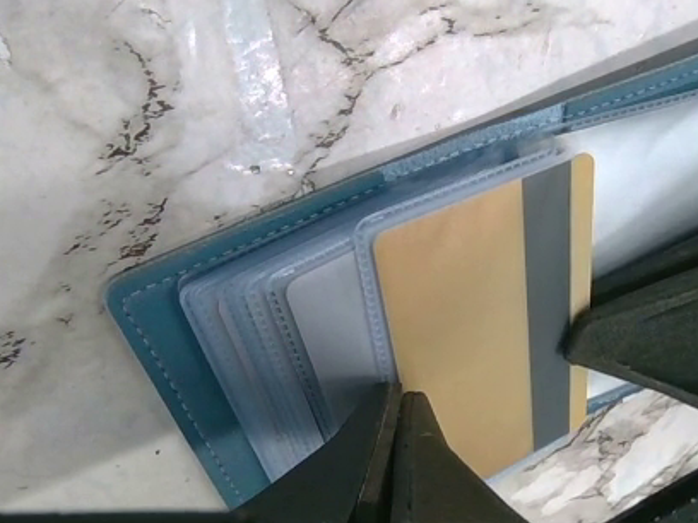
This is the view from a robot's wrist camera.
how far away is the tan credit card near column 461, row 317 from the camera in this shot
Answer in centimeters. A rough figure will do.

15 cm

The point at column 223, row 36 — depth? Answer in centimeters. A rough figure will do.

12 cm

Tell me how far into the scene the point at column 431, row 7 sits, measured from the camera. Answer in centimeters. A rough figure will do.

13 cm

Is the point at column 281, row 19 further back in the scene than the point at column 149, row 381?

No

